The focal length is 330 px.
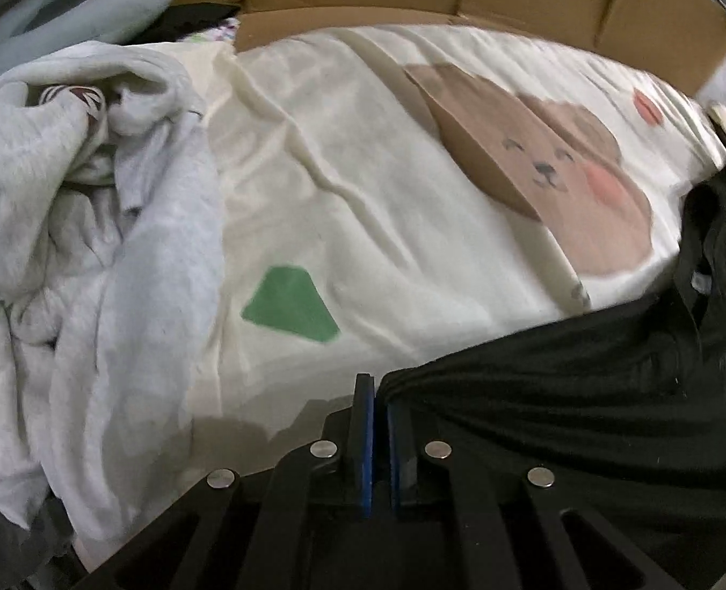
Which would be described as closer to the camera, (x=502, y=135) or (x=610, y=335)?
(x=610, y=335)

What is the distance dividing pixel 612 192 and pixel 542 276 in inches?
4.80

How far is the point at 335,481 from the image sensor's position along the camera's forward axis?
0.225 feet

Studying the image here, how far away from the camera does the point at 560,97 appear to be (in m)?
0.243

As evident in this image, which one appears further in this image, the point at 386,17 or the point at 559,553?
the point at 386,17

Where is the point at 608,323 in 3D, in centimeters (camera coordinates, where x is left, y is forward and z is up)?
(-14.5, 15.5, -1.6)

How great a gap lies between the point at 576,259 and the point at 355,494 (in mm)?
207

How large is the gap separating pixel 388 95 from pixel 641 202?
0.244m

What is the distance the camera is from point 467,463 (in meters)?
0.068

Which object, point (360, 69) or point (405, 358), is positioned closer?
point (405, 358)

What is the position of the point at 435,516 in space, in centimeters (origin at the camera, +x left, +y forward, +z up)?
(-1.6, 6.1, -5.0)

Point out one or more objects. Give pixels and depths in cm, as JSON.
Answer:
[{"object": "cream bedcover", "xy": [403, 218], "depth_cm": 20.6}, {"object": "black T-shirt", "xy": [564, 401], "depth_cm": 13.1}]

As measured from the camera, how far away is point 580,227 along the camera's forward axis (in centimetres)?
20.0

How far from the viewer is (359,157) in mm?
218

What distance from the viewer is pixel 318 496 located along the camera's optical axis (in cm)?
6.4

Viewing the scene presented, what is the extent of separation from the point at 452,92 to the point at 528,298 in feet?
0.626

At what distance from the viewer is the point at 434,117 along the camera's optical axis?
233mm

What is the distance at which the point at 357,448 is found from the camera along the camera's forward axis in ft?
0.249
